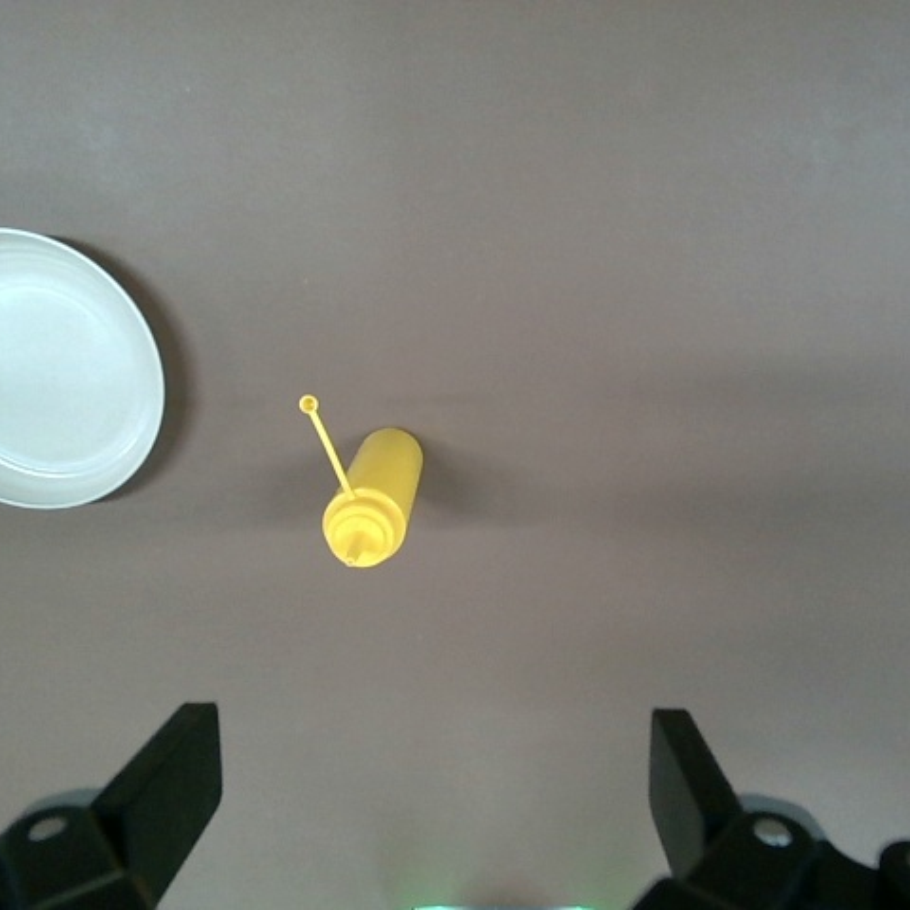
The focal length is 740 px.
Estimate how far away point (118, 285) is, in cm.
51.5
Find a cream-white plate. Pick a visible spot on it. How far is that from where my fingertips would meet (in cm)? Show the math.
Where the fingertips would meet: at (441, 725), depth ≈ 16.4 cm
Cream-white plate: at (19, 361), depth ≈ 52.4 cm
Ahead = object depth - fingertip depth = 52.4 - 16.4 = 36.0 cm
Right of the fingertips ≈ -32.8 cm
Down from the fingertips ≈ -13.0 cm
Straight-line distance = √(ahead² + right² + down²) = √(36.0² + (-32.8)² + (-13.0)²) = 50.4 cm
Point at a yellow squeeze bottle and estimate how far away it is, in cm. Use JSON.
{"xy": [364, 522], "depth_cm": 40.9}
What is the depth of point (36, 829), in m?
0.104
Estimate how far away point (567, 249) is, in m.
0.512
